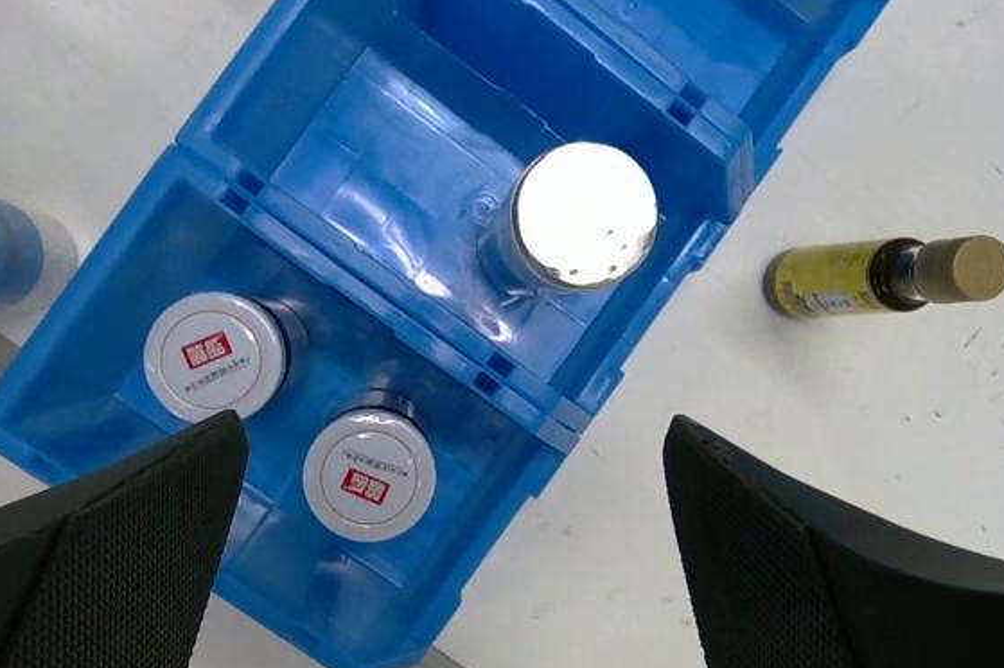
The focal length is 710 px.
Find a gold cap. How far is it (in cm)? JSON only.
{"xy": [970, 268], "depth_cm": 29.4}
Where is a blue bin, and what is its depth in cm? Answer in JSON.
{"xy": [439, 45], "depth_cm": 40.8}
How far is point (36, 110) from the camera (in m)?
0.395
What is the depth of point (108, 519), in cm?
9.7
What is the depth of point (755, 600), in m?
0.099
